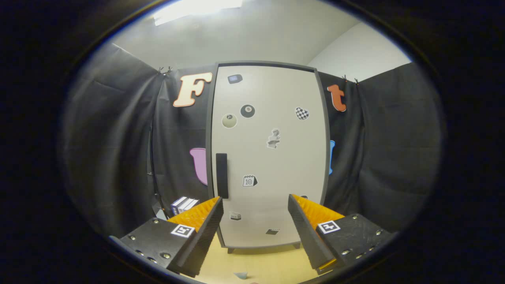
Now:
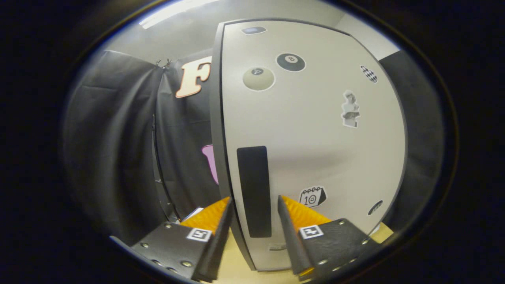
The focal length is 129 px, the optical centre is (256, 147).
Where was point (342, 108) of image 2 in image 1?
[268, 138]
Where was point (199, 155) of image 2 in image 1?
[187, 155]
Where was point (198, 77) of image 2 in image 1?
[193, 91]
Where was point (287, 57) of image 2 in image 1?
[246, 108]
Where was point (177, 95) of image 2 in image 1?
[174, 104]
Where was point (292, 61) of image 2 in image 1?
[248, 111]
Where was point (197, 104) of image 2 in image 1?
[189, 114]
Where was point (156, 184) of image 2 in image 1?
[147, 176]
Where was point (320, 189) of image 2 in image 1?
[253, 176]
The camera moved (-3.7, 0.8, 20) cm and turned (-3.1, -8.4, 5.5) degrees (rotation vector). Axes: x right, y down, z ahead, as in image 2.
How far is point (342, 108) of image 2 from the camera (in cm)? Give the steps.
Same point in image 1: (268, 138)
Lens distortion: too large to triangulate
Depth ≈ 13.5 cm
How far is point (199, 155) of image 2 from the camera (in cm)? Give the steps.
Same point in image 1: (187, 155)
Lens distortion: too large to triangulate
Depth ≈ 62.5 cm
